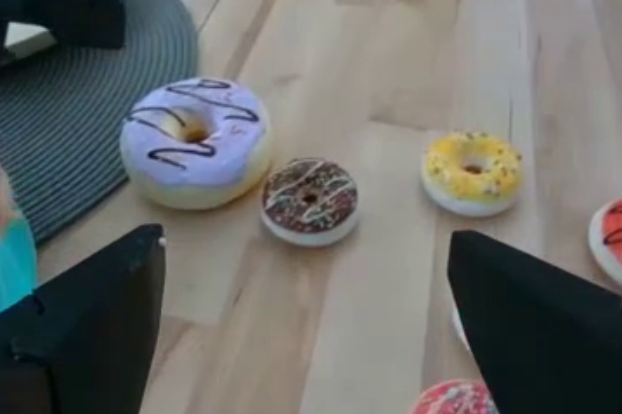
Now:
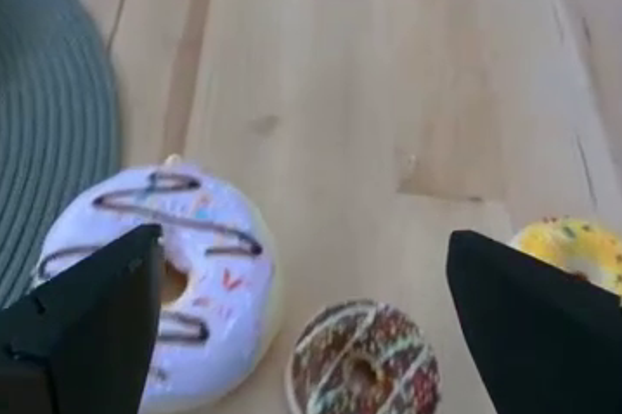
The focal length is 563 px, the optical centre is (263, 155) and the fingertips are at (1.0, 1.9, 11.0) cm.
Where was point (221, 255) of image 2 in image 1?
[233, 118]
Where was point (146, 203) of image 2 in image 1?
[195, 92]
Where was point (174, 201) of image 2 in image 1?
[212, 92]
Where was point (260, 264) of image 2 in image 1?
[256, 125]
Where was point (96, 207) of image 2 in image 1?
[167, 91]
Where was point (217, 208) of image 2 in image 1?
[237, 98]
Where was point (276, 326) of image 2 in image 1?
[263, 167]
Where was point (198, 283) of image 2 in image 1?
[216, 131]
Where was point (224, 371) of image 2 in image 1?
[221, 173]
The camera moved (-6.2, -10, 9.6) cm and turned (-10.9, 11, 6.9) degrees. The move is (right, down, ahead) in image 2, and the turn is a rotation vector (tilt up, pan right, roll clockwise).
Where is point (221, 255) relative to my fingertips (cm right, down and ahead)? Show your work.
In image 1: (233, 118)
Lens distortion: small
Corrected for the turn = (233, 118) rotated by (10.9, -11, -6.9) degrees = (108, 16)
Parallax in y = 16 - 255 = -239 px
Pixels from centre = 16 - 155 = -139 px
Depth = (focal length · move down - pixels from centre · move ahead) / parallax = (563 · (-10) - (-139) · 9.6) / (-239) = (-5630 - (-1334.4)) / (-239) = -4295.6 / (-239) = 18.0 cm
Right of the camera = (x - centre x) · depth / focal length = (221 - 263) · 18.0 / 563 = -1.3 cm
Down from the camera = (y - centre y) · depth / focal length = (255 - 155) · 18.0 / 563 = 3.2 cm
Offset = (right, down, depth) - fingertips = (-1.3, 3.2, 18.0) - (1.0, 1.9, 11.0) = (-2.3, 1.3, 7.0) cm
Between the fingers? no
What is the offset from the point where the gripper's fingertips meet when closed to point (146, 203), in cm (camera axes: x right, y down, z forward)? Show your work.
In image 1: (195, 92)
Lens distortion: small
Corrected for the turn = (195, 92) rotated by (10.9, -11, -6.9) degrees = (61, -9)
Parallax in y = -9 - 203 = -212 px
Pixels from centre = -9 - 155 = -164 px
Depth = (focal length · move down - pixels from centre · move ahead) / parallax = (563 · (-10) - (-164) · 9.6) / (-212) = (-5630 - (-1574.4)) / (-212) = -4055.6 / (-212) = 19.1 cm
Right of the camera = (x - centre x) · depth / focal length = (146 - 263) · 19.1 / 563 = -4.0 cm
Down from the camera = (y - centre y) · depth / focal length = (203 - 155) · 19.1 / 563 = 1.6 cm
Offset = (right, down, depth) - fingertips = (-4.0, 1.6, 19.1) - (1.0, 1.9, 11.0) = (-5.0, -0.3, 8.1) cm
Between the fingers? no
